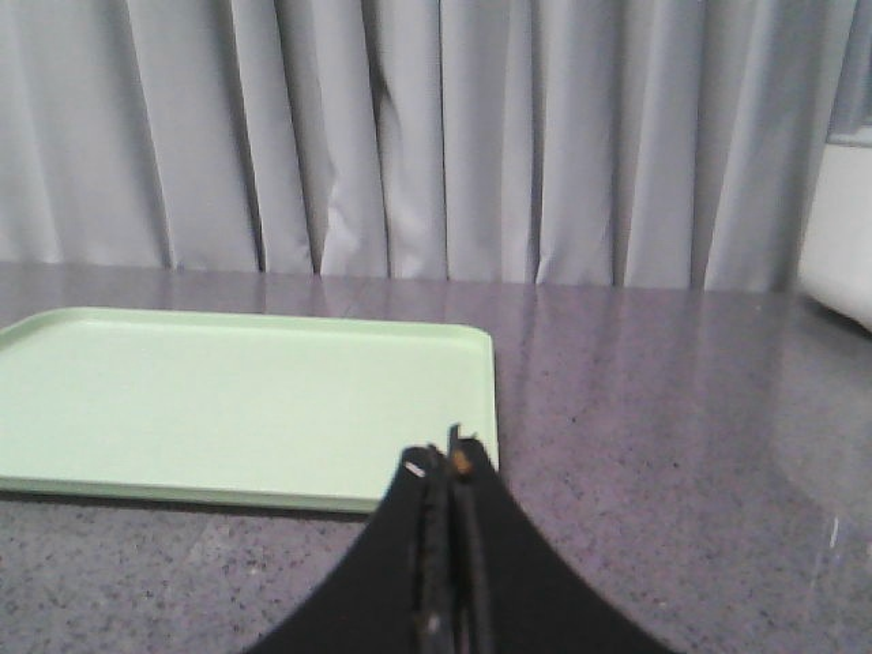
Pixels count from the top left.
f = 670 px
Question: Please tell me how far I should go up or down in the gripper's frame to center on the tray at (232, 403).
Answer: Down by 132mm.

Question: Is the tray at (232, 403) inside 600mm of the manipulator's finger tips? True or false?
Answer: True.

